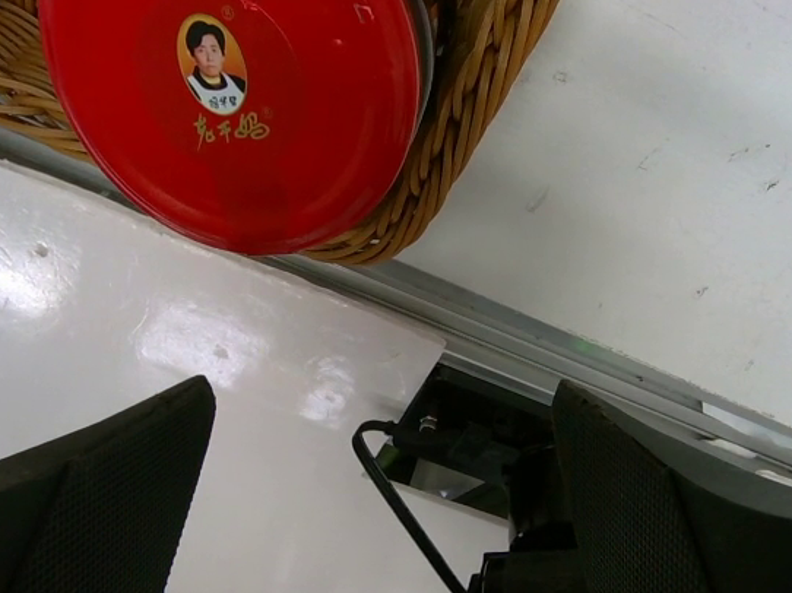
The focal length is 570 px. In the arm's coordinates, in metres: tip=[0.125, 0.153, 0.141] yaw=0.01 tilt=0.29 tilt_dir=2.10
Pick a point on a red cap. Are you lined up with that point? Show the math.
Red cap: at (247, 100)
Going straight down, the gripper lands at: (435, 189)
Offset right in the picture: about -0.019 m
Offset up in the picture: about 0.075 m
Picture right, in the arm's axes = (cos(yaw), sin(yaw)) = (cos(0.01), sin(0.01)) = (1.000, 0.010)
Picture up, in the arm's axes = (-sin(yaw), cos(yaw)) = (-0.010, 1.000)
Move = offset right * picture right + offset up * picture up = -0.019 * (1.000, 0.010) + 0.075 * (-0.010, 1.000) = (-0.020, 0.075) m
New position = tip + move = (0.125, 0.153) + (-0.020, 0.075) = (0.105, 0.228) m
Length of the move = sqrt((-0.020)^2 + 0.075^2) = 0.078 m
Lined up (within 0.02 m)? 0.078 >= 0.02, so no
